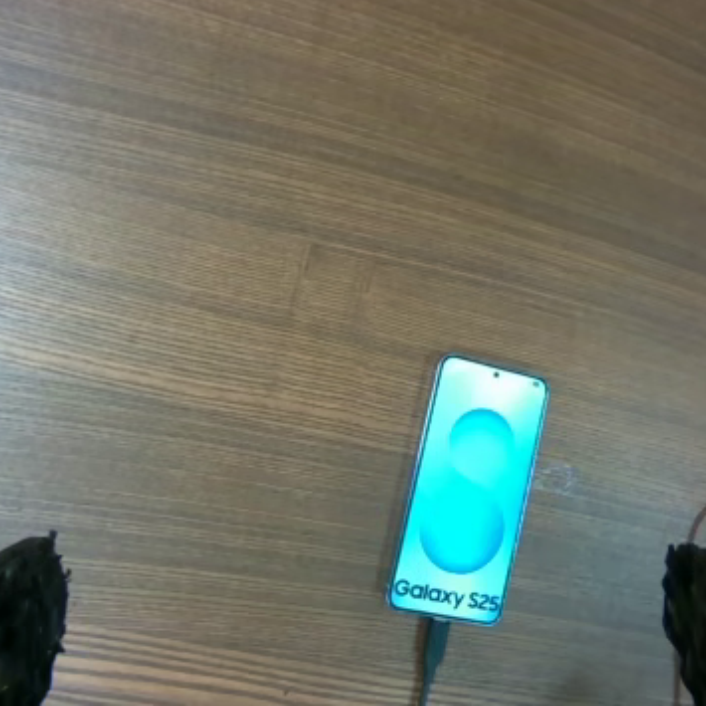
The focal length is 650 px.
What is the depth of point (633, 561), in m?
0.41
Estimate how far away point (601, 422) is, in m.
0.40
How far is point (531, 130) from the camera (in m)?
0.40
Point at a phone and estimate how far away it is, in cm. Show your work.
Pixel: (488, 400)
Opposite edges: (442, 616), (496, 366)
Size in pixels = sqrt((496 - 442)^2 + (616 - 366)^2) = 256 px
Real size: about 14.6 cm
Distance from the camera = focal length * real size / size in pixels = 650 * 14.6 / 256 = 37.1 cm
